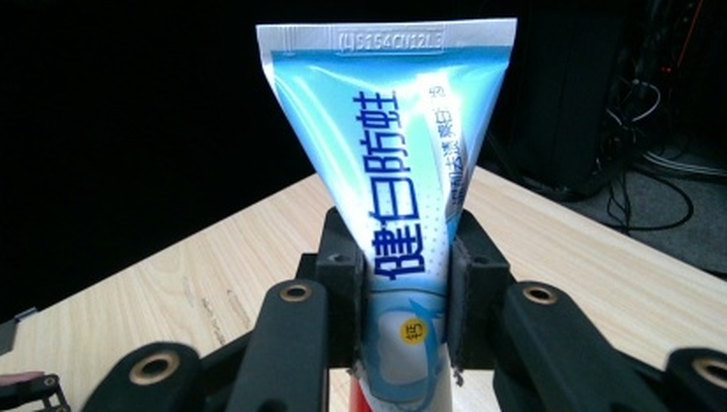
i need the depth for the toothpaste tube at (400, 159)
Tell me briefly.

Looking through the camera, the toothpaste tube at (400, 159) is about 3.3 in away.

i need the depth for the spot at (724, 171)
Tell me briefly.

Looking through the camera, the spot at (724, 171) is about 50.8 in away.

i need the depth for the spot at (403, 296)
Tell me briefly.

Looking through the camera, the spot at (403, 296) is about 3.2 in away.

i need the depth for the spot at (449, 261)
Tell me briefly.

Looking through the camera, the spot at (449, 261) is about 3.3 in away.

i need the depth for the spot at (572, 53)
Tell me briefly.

Looking through the camera, the spot at (572, 53) is about 43.3 in away.

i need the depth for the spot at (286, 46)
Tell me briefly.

Looking through the camera, the spot at (286, 46) is about 3.5 in away.

